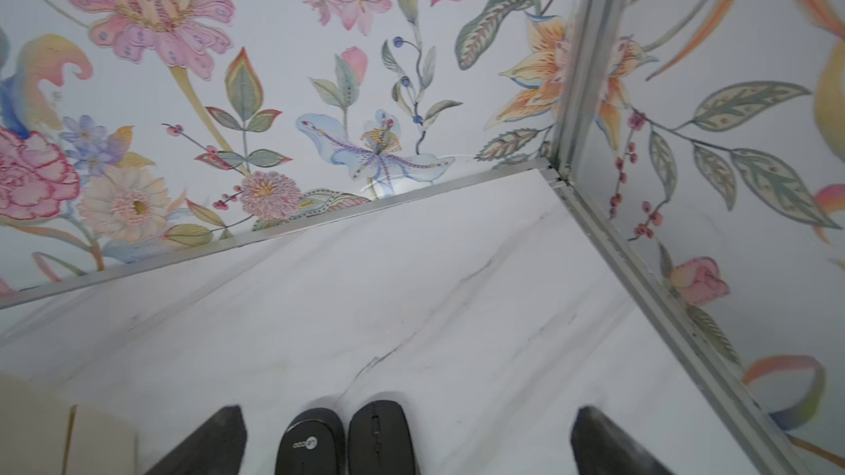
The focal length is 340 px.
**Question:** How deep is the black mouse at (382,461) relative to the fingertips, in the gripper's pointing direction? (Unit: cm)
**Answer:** About 11.3 cm along the axis.

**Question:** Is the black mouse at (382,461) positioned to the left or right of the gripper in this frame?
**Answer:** Should be left.

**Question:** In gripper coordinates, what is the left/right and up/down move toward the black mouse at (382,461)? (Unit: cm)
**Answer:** The gripper should go 2.2 cm left and 19.7 cm down.

